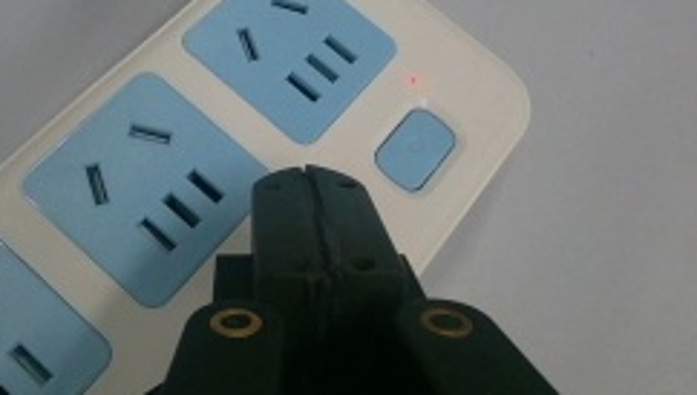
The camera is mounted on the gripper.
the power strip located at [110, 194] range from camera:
0.106 m
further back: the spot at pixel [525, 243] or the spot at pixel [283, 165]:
the spot at pixel [525, 243]
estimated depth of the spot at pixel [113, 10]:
0.151 m
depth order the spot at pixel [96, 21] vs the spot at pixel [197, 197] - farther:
the spot at pixel [96, 21]
